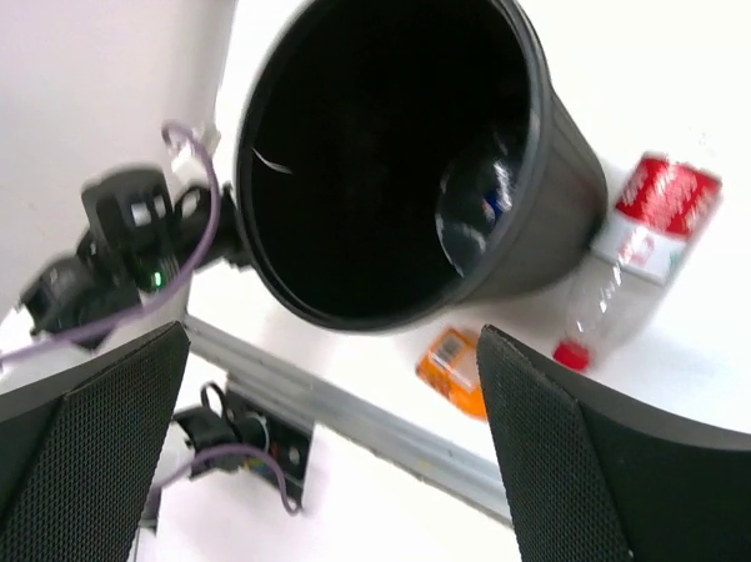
I need to know whether the red-labelled bottle at pixel column 669, row 196 is less than 79cm from the hand's fingertips. Answer yes or no. -> yes
